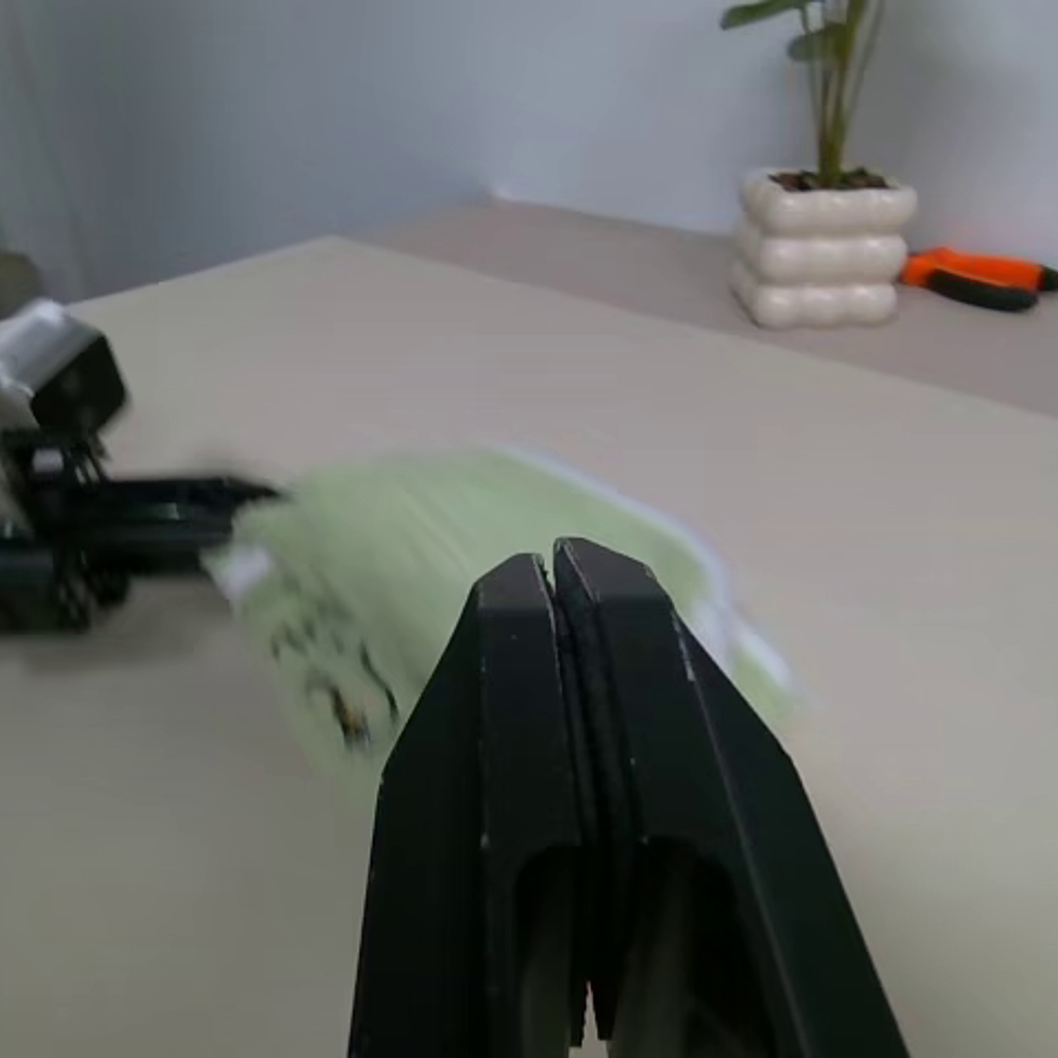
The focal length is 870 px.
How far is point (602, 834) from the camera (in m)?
0.061
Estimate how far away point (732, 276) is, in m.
0.569
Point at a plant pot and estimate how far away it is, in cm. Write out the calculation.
Pixel: (821, 254)
Edges: (737, 245), (903, 263)
Apparent size = sqrt((903 - 737)**2 + (263 - 245)**2) = 167 px
Actual size ~ 9.6 cm
Distance = focal length * actual size / apparent size = 870 * 9.6 / 167 = 50.0 cm
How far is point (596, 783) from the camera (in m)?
0.064
